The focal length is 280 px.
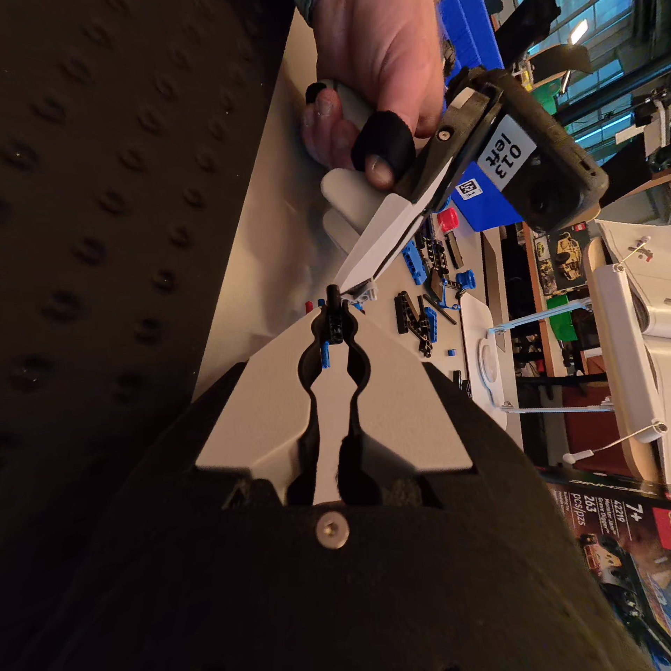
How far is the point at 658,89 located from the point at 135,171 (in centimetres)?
264.3

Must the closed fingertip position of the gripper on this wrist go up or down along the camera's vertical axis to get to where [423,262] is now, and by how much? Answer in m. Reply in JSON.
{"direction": "up", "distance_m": 0.073}

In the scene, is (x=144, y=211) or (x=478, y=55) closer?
(x=144, y=211)

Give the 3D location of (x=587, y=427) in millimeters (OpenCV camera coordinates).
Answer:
(1017, 373, 1137)

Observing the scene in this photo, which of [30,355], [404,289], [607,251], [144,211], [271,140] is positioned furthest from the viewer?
[607,251]

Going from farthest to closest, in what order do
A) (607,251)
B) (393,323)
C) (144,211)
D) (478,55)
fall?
(478,55) > (607,251) > (393,323) > (144,211)

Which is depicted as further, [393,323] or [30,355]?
[393,323]

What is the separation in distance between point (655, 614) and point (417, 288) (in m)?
0.34

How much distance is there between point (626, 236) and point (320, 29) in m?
0.46

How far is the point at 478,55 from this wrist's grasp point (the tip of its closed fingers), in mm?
566

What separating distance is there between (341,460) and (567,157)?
0.778 feet

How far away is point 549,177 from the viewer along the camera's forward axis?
177 mm

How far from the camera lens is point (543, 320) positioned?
5.159ft

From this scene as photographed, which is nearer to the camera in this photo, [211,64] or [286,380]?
[286,380]

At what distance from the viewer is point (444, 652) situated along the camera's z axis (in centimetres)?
3.8

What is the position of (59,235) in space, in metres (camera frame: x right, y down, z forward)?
(-0.091, -0.033, 0.092)

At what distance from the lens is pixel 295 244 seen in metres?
0.20

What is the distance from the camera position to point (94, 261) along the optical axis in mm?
98

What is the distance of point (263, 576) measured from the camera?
0.04 meters

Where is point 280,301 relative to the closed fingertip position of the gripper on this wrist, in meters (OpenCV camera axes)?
(-0.036, -0.007, 0.028)

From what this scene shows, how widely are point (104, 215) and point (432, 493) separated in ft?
0.45

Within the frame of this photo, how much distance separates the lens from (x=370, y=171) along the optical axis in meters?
0.16

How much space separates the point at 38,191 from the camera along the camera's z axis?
0.09 m

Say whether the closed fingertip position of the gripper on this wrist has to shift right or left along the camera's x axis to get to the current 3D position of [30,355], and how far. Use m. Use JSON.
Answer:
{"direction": "left", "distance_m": 0.091}

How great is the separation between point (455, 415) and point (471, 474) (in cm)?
1.6

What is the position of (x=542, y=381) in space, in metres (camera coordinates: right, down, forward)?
(0.957, 0.212, 1.299)

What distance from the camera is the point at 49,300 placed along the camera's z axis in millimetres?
88
